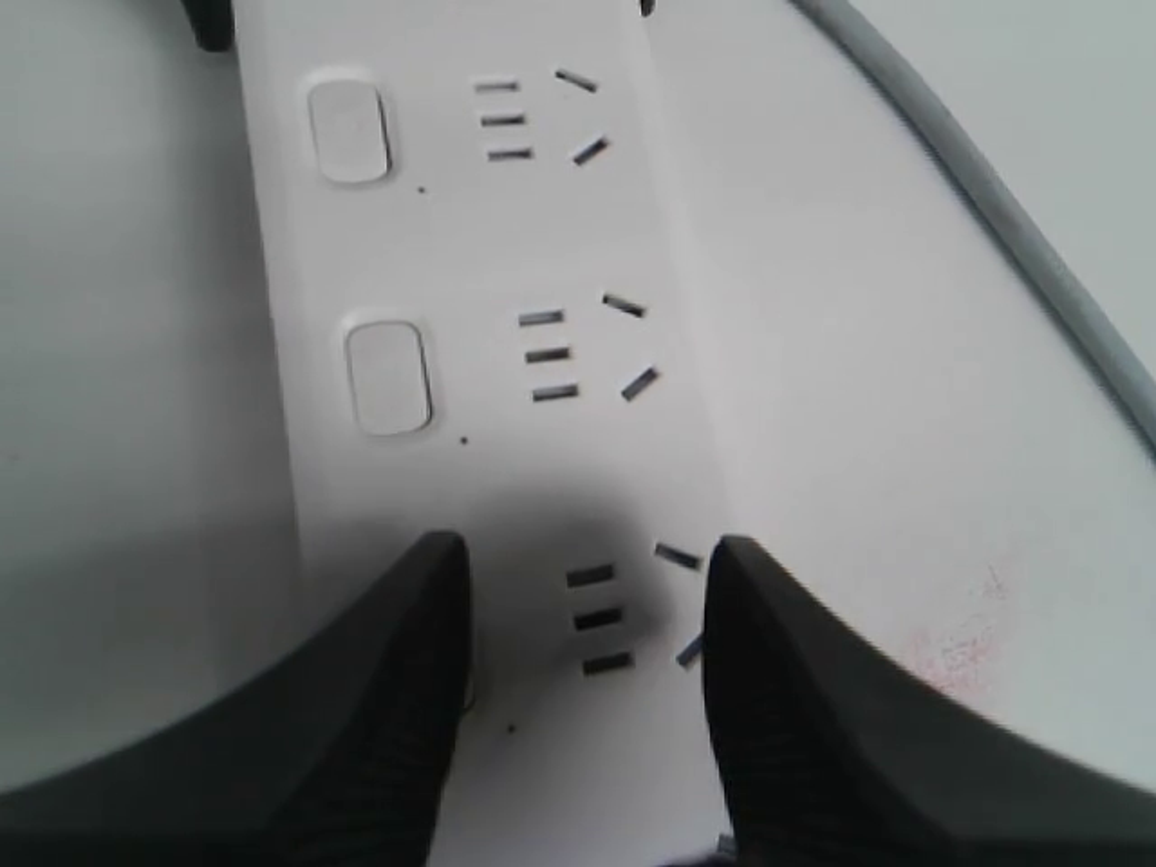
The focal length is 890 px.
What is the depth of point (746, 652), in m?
0.10
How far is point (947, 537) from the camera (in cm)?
18.2
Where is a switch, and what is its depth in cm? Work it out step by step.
Location: (347, 118)
Edge pixels: (315, 137), (383, 127)
Size in the image = √((383 − 315)² + (137 − 127)²) = 69 px
Real size ≈ 1.1 cm
Distance from the camera = focal length × real size ÷ size in the image = 890 × 1.1 ÷ 69 = 14.2 cm
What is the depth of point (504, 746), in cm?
12.6
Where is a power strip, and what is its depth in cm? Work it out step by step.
Location: (488, 360)
Edge pixels: (291, 452), (701, 401)
Size in the image = √((701 − 291)² + (452 − 401)²) = 413 px
Real size ≈ 6.4 cm
Distance from the camera = focal length × real size ÷ size in the image = 890 × 6.4 ÷ 413 = 13.8 cm
